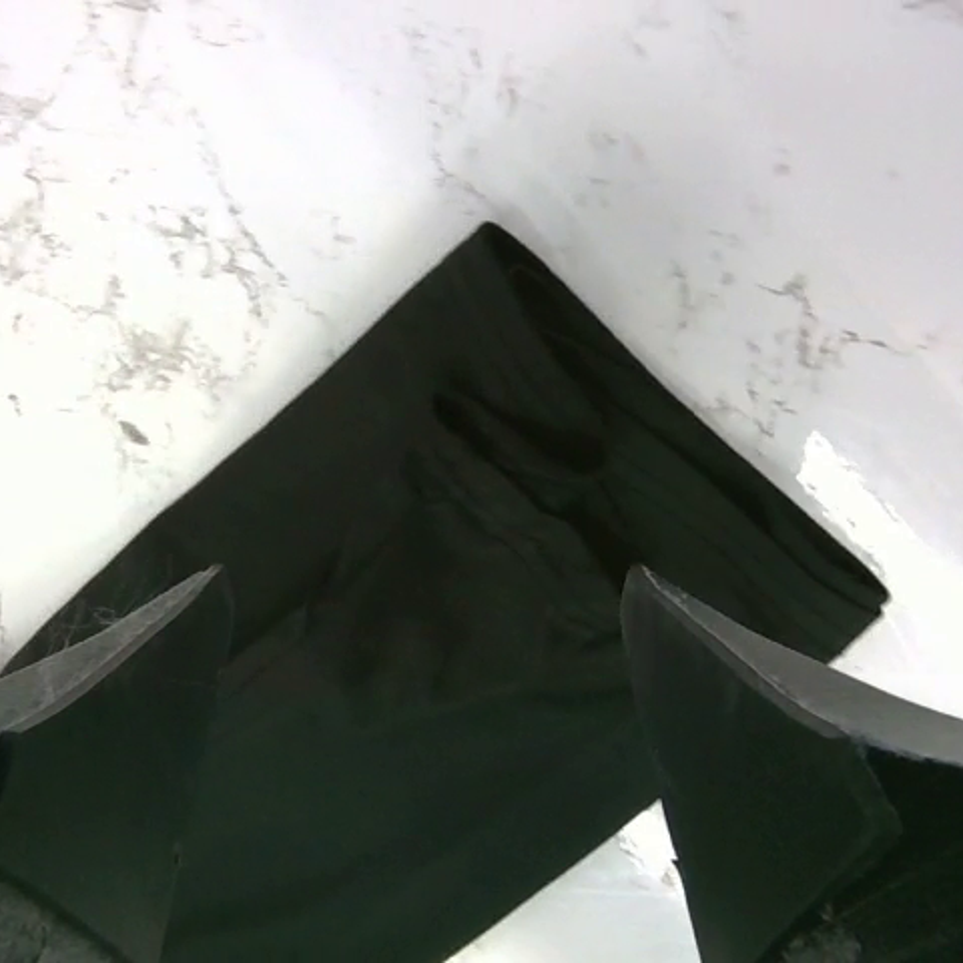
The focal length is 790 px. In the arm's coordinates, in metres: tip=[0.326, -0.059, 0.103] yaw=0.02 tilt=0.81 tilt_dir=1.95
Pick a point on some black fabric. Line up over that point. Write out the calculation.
Black fabric: pixel (426, 536)
Where the gripper would land: (522, 526)
Offset right in the picture ≈ -0.029 m
Offset up in the picture ≈ -0.004 m
Picture right, in the arm's axes = (cos(yaw), sin(yaw)) = (cos(0.02), sin(0.02)) = (1.000, 0.020)
Picture up, in the arm's axes = (-sin(yaw), cos(yaw)) = (-0.020, 1.000)
Move = offset right * picture right + offset up * picture up = -0.029 * (1.000, 0.020) + (-0.004) * (-0.020, 1.000) = (-0.029, -0.005) m
Target = tip + move = (0.326, -0.059) + (-0.029, -0.005) = (0.297, -0.064) m
Distance to move = sqrt((-0.029)^2 + (-0.005)^2) = 0.029 m
Lined up already (within 0.02 m)? 0.029 >= 0.02, so no
